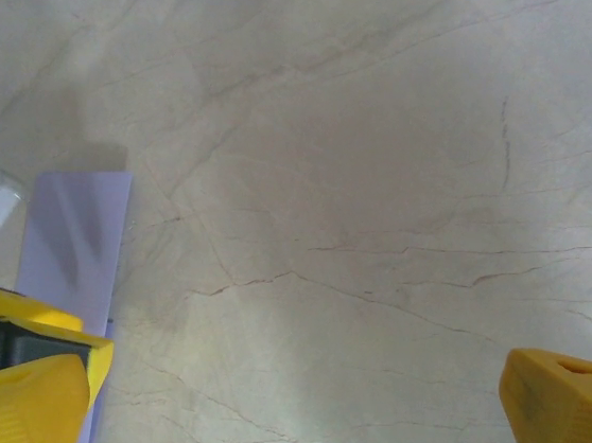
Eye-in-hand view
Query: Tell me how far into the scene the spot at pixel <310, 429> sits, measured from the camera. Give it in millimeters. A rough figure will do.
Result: Approx. 211 millimetres.
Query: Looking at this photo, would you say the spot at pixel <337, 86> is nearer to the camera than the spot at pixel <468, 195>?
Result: Nope.
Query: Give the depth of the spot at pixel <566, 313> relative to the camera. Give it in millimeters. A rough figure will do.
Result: Approx. 181 millimetres.
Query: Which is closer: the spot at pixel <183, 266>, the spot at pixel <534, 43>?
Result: The spot at pixel <534, 43>.
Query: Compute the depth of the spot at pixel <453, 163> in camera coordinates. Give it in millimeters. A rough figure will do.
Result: Approx. 206 millimetres.
